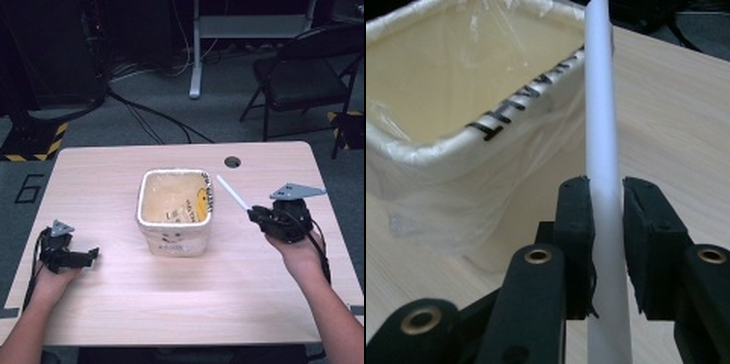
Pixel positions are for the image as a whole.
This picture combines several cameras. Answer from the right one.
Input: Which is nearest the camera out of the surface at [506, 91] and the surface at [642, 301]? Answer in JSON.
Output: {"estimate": "surface at [642, 301]"}
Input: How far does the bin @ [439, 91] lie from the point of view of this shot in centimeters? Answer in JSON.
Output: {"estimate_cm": 30.3}
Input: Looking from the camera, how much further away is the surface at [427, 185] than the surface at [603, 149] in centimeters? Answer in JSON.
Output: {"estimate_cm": 3.5}
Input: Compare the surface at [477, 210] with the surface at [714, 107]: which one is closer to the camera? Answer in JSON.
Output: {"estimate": "surface at [477, 210]"}
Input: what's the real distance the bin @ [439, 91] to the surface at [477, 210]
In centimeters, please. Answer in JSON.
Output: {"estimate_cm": 15.9}
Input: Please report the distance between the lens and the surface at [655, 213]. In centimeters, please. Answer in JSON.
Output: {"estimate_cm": 8.1}
